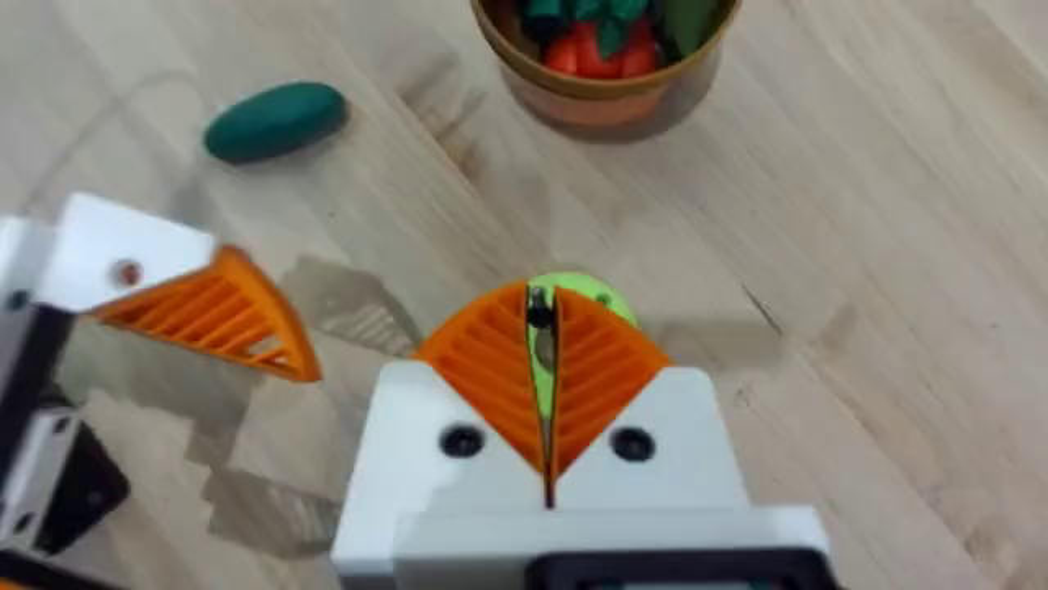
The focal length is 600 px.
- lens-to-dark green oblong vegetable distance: 35.8 cm.
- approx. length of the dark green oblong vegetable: 9.0 cm.
